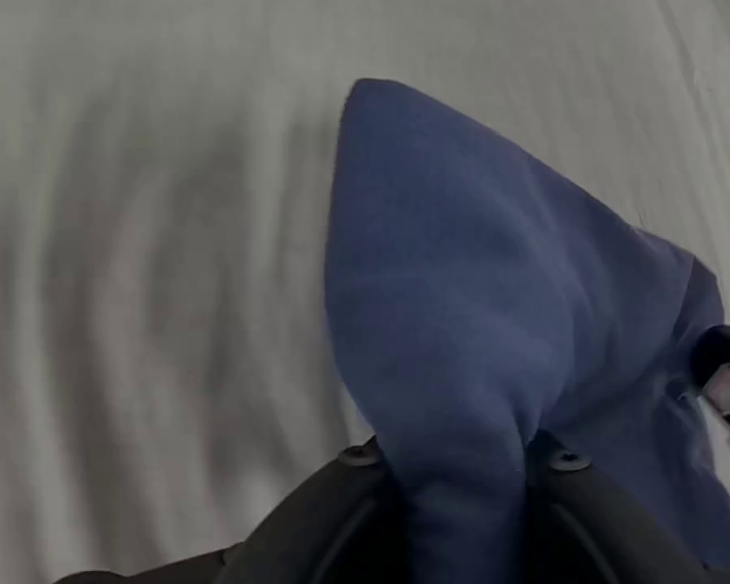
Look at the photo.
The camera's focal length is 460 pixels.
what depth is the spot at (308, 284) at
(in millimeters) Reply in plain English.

Roughly 159 millimeters from the viewpoint.

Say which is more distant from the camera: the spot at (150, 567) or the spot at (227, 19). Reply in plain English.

The farther one is the spot at (227, 19).

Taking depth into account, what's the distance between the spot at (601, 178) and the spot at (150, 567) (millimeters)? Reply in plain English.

I get 278 millimeters.

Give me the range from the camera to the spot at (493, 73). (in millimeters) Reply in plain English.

Approximately 220 millimeters.

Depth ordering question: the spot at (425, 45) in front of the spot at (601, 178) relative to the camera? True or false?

true

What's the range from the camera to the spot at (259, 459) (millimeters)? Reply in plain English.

Approximately 140 millimeters.

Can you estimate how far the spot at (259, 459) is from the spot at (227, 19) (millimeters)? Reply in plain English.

Somewhere around 165 millimeters.

